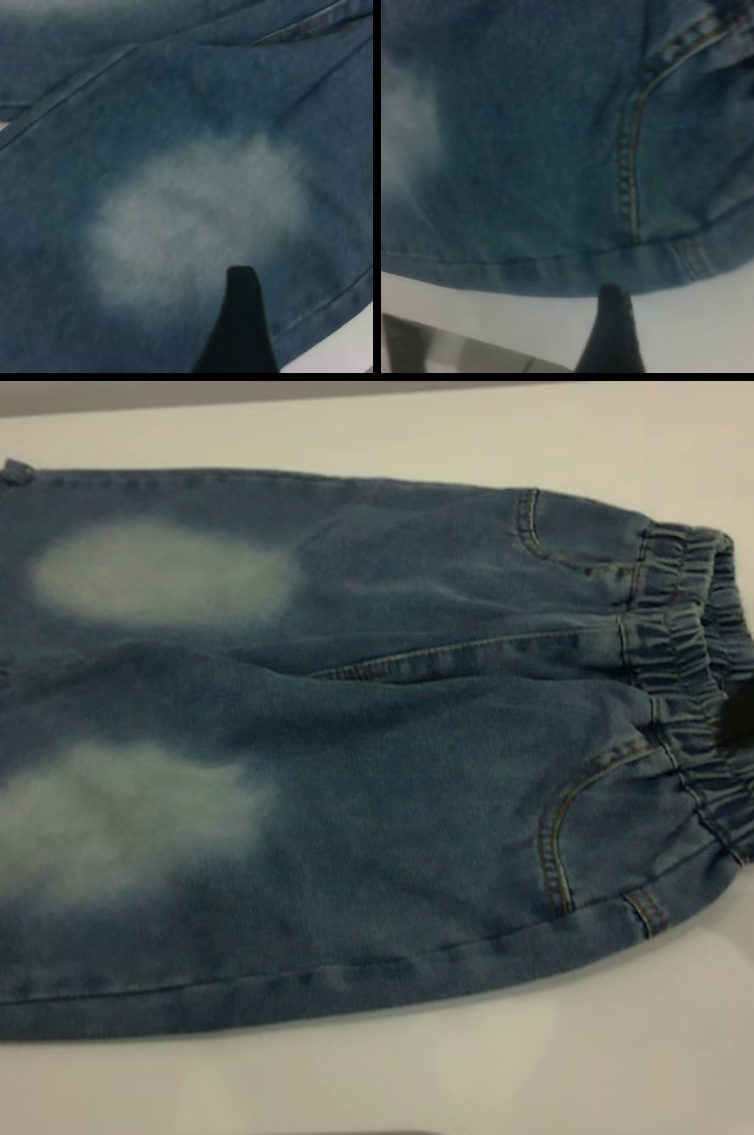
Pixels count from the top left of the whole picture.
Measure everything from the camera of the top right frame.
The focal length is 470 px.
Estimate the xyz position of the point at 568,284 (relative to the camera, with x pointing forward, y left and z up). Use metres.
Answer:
(0.296, 0.000, -0.062)

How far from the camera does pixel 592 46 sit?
251mm

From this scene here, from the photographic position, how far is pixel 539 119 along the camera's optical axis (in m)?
0.282

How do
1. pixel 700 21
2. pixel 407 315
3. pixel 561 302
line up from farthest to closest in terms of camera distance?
pixel 407 315, pixel 561 302, pixel 700 21

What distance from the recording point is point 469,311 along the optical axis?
1.219ft

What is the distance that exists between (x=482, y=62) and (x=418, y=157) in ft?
0.341

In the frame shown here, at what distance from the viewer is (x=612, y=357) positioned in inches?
3.48

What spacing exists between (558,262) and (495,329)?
0.098 m

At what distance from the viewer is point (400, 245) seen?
0.407 metres

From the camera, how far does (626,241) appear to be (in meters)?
0.262

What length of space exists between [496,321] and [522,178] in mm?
121

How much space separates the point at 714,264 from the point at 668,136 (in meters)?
0.068

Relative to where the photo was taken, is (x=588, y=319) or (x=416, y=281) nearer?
(x=588, y=319)

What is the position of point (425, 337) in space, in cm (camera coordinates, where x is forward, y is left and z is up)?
(42.1, 12.6, -13.5)

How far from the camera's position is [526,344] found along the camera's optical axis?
0.337 m

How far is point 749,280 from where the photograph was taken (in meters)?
0.229

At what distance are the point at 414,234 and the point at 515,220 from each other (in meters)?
0.121

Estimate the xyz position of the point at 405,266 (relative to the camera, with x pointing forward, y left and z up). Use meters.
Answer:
(0.411, 0.141, -0.070)

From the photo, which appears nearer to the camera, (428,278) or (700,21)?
(700,21)

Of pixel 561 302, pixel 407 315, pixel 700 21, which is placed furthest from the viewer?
pixel 407 315

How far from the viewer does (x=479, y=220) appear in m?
0.334

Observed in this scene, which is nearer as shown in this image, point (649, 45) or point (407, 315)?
point (649, 45)

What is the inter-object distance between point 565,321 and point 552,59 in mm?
165
